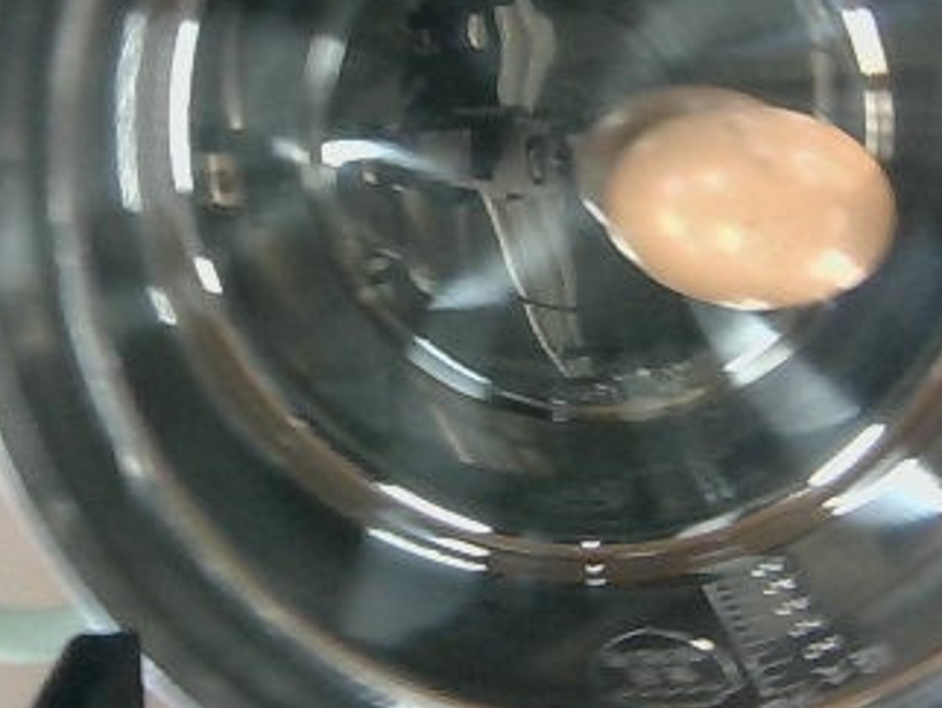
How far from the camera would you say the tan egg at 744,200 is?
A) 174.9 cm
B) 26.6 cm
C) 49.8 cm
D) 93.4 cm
B
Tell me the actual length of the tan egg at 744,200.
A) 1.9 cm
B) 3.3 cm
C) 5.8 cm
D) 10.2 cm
C
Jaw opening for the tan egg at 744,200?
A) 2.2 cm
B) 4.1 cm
B
